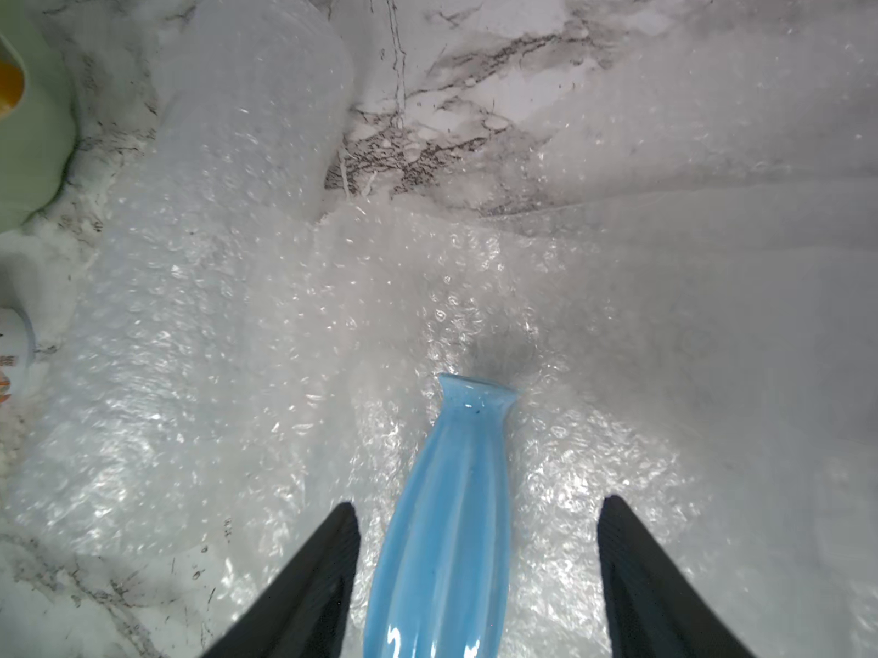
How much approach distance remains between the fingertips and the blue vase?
1.1 centimeters.
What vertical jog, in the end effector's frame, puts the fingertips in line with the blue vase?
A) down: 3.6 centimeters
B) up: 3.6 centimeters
A)
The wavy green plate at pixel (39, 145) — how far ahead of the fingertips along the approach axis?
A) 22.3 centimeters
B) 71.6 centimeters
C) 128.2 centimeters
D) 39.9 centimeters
A)
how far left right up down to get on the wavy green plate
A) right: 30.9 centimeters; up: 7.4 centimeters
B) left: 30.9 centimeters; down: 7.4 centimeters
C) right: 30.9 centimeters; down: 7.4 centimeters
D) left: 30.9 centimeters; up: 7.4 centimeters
D)
